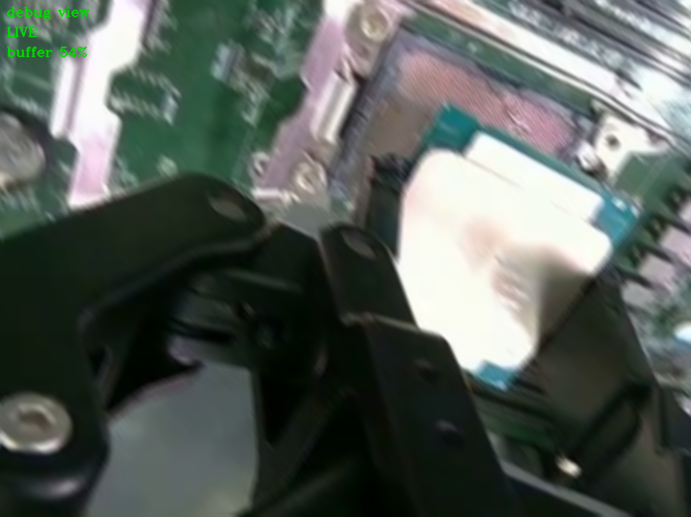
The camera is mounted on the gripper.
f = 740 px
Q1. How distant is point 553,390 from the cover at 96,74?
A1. Around 11.0 cm.

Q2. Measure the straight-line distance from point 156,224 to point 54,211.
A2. Around 14.3 cm.

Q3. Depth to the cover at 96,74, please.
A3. Around 15.0 cm.

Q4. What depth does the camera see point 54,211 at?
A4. Around 22.9 cm.

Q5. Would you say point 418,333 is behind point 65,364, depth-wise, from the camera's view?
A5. Yep.

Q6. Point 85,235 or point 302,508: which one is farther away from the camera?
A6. Point 85,235.

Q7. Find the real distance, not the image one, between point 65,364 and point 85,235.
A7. Around 2.3 cm.

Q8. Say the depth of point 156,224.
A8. Around 10.0 cm.

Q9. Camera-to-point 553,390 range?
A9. Around 14.7 cm.

